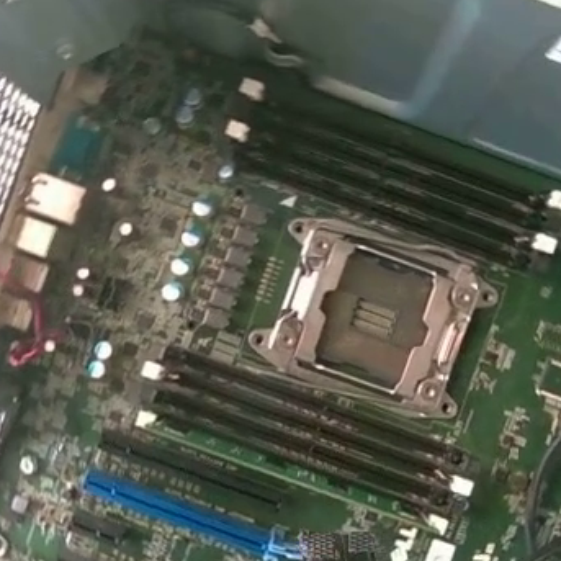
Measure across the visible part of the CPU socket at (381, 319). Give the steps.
Actual span ≈ 8.4 cm
Edge pixels: (289, 286), (459, 347)
Apparent span = √((459 − 289)² + (347 − 286)²) = 181 px
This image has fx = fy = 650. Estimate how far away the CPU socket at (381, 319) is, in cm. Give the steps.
Distance = focal length × actual span / apparent span = 650 × 8.4 / 181 = 30.2 cm
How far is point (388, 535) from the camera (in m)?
0.305
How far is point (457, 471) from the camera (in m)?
0.297
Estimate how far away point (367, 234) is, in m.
0.301
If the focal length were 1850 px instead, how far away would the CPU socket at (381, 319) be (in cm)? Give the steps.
Distance = focal length × actual span / apparent span = 1850 × 8.4 / 181 = 85.9 cm
